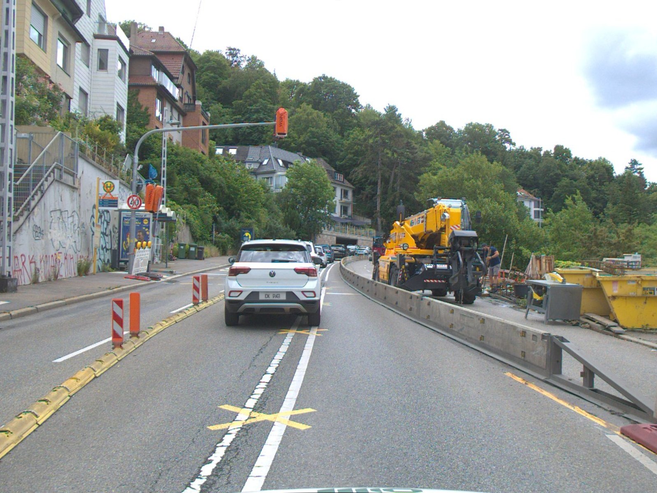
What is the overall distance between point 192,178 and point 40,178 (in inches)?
1603

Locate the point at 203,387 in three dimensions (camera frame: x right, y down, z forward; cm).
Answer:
(-133, 143, 708)

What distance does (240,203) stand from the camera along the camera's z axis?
66.5 m

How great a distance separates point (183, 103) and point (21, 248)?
6005cm

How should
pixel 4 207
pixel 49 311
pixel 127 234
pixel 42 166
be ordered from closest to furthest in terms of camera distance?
pixel 49 311 < pixel 4 207 < pixel 42 166 < pixel 127 234

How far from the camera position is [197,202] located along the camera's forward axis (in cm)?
5849

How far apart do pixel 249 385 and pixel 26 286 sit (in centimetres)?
1437

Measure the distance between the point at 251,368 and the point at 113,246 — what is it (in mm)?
22265

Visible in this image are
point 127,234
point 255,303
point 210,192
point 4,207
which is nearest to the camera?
point 255,303

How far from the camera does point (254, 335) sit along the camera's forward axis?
36.0 ft

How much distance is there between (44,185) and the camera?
20.9 m

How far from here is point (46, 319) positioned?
13.6 meters

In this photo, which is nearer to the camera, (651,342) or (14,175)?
(651,342)

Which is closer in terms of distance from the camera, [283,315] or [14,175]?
[283,315]

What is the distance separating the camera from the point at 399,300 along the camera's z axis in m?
15.9

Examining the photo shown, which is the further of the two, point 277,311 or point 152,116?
point 152,116

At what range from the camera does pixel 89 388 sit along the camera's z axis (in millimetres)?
7033

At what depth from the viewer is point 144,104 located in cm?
6576

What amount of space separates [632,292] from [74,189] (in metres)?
18.8

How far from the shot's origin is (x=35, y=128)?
24523mm

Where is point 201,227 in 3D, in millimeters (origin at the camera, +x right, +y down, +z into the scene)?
(-10933, -1568, 57197)

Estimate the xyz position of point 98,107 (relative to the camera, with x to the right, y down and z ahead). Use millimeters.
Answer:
(-16977, -9798, 49050)

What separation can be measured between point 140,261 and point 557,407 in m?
21.2
